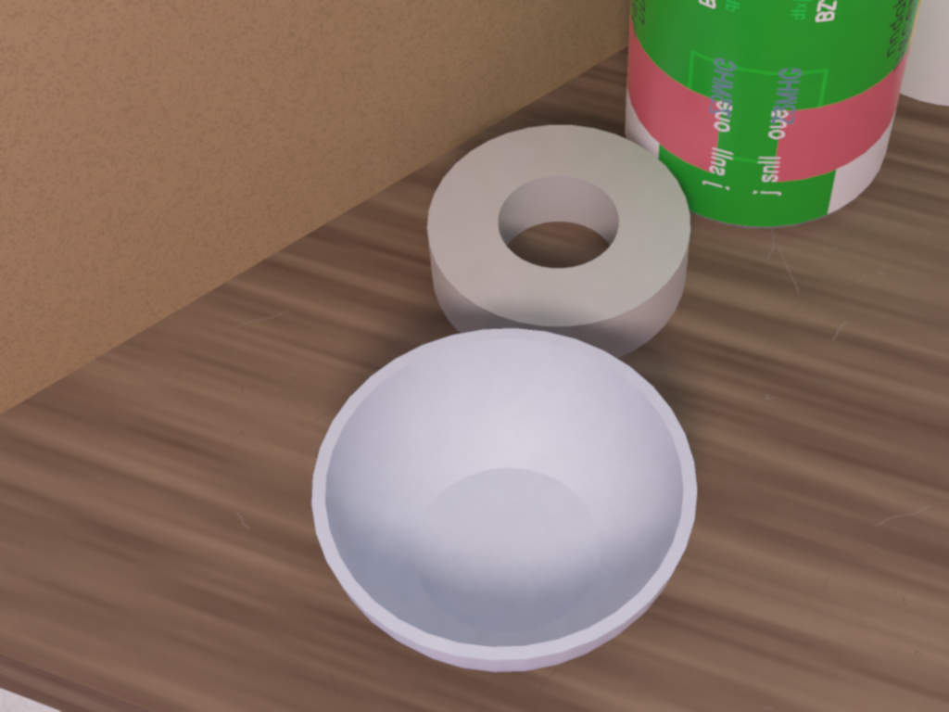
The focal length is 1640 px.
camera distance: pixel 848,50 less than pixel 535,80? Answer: yes
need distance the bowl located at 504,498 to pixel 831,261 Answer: 4.6 inches
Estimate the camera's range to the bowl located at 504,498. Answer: 15.8 inches
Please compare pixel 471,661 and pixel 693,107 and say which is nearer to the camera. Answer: pixel 471,661
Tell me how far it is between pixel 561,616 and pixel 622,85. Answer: 7.0 inches
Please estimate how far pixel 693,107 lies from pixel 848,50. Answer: 1.7 inches
